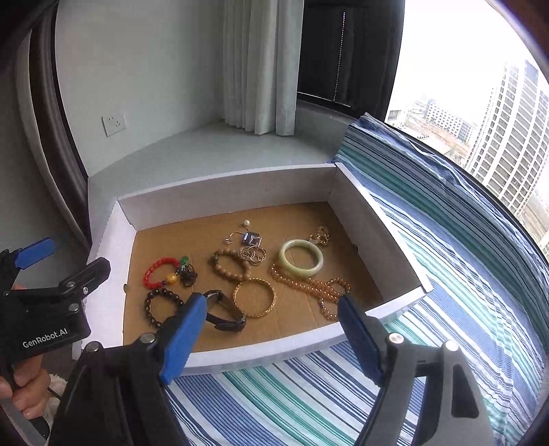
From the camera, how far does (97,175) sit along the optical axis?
54.0 cm

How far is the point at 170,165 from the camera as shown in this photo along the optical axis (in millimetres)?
557

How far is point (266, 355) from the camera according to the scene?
172 millimetres

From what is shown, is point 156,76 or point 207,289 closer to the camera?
point 207,289

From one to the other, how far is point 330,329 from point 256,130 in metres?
0.674

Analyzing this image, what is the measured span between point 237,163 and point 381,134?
0.434 m

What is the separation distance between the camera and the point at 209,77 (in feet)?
2.161

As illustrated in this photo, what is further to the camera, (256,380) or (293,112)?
(293,112)

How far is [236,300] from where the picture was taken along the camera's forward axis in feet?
0.921

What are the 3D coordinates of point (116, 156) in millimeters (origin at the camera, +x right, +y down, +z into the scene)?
(-617, -311, 612)

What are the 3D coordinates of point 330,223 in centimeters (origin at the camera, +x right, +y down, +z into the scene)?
(11.2, -2.4, 40.3)

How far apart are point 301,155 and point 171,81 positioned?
0.589 meters

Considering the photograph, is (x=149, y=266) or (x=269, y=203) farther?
(x=269, y=203)

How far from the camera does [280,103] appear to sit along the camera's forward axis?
614mm

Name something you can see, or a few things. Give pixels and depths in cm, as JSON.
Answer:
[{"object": "white box", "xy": [223, 192], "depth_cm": 36.4}]

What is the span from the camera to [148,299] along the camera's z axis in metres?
0.261

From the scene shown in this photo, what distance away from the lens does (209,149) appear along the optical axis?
0.614 meters

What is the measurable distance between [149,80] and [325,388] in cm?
98.8
